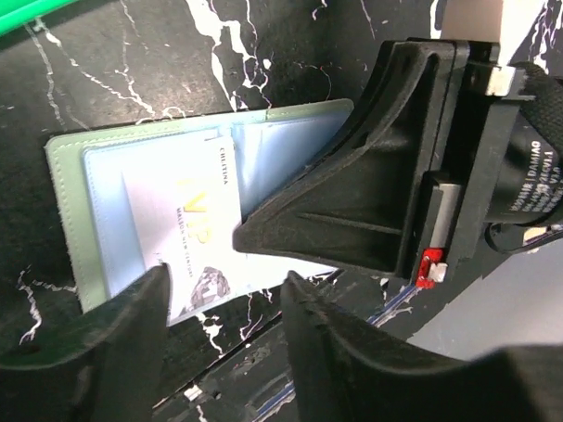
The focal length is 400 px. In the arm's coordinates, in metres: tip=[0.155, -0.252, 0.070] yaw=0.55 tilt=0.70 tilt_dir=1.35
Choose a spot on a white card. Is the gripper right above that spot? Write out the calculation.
White card: at (182, 218)
Where the gripper would land: (169, 227)
Gap right in the image ≈ 0.006 m
Gap up in the image ≈ 0.004 m
Image right, in the arm's axes = (cos(yaw), sin(yaw)) = (cos(0.55), sin(0.55)) = (0.853, 0.523)
Image up, in the arm's axes = (-sin(yaw), cos(yaw)) = (-0.523, 0.853)
Move = gap right × image right + gap up × image up = 0.006 × (0.853, 0.523) + 0.004 × (-0.523, 0.853) = (0.003, 0.007) m
New position = tip + move = (0.155, -0.252) + (0.003, 0.007) = (0.158, -0.245) m
Length of the move = √(0.003² + 0.007²) = 0.008 m
Lined up (within 0.02 m)? 0.008 < 0.02, so yes
